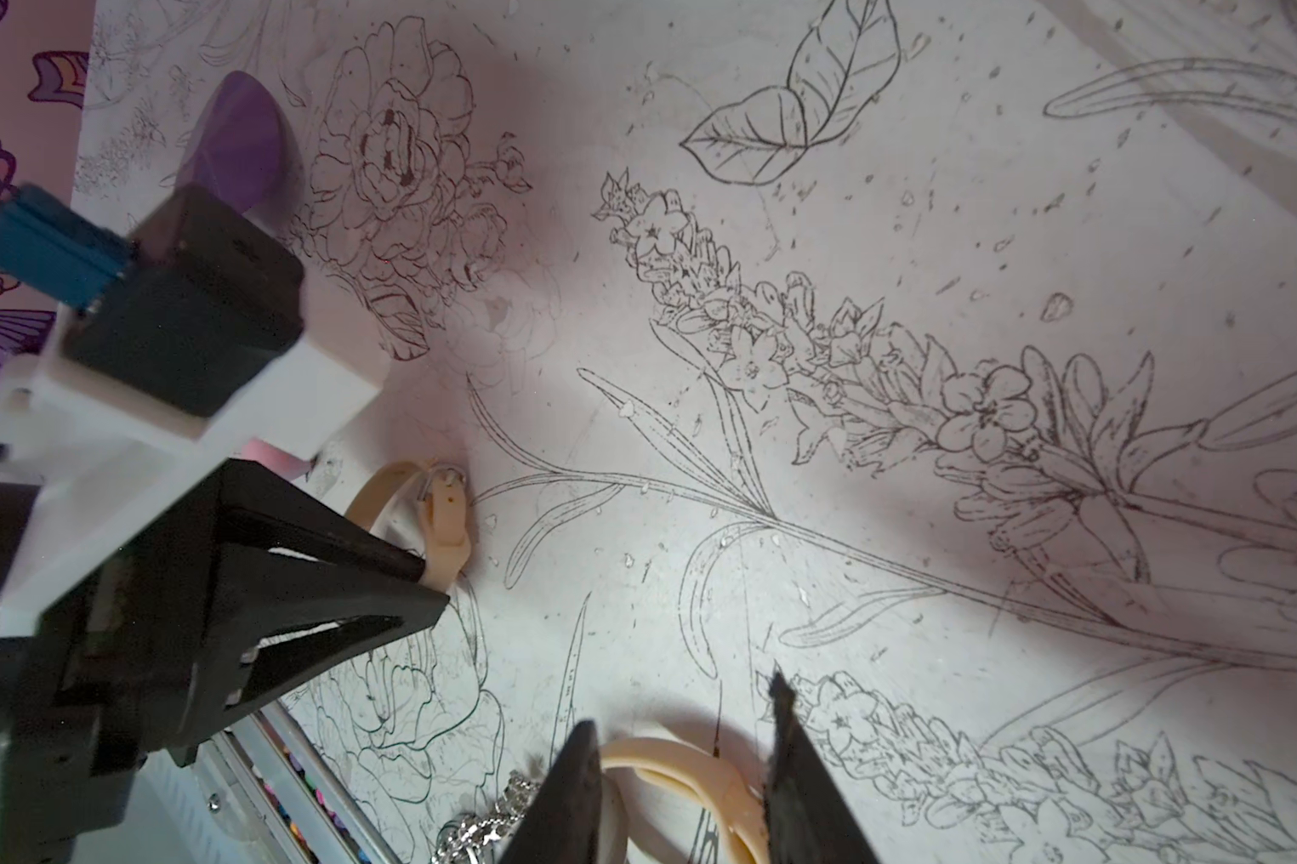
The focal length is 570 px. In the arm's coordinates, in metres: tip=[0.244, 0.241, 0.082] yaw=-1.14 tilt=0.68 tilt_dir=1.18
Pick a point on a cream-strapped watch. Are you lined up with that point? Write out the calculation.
Cream-strapped watch: at (666, 762)
Spot straight below the gripper: (816, 627)
Error right in the picture ≈ -0.039 m
Error up in the picture ≈ -0.038 m
Picture right, in the arm's axes = (cos(yaw), sin(yaw)) = (cos(-1.14), sin(-1.14)) = (0.418, -0.909)
Picture up, in the arm's axes = (-sin(yaw), cos(yaw)) = (0.909, 0.418)
Move = error right · picture right + error up · picture up = -0.039 · (0.418, -0.909) + (-0.038) · (0.909, 0.418) = (-0.051, 0.020) m
New position = tip + move = (0.244, 0.241) + (-0.051, 0.020) = (0.193, 0.261) m
Length of the move = √((-0.051)² + 0.020²) = 0.055 m
Lined up (within 0.02 m)? 0.055 ≥ 0.02, so no
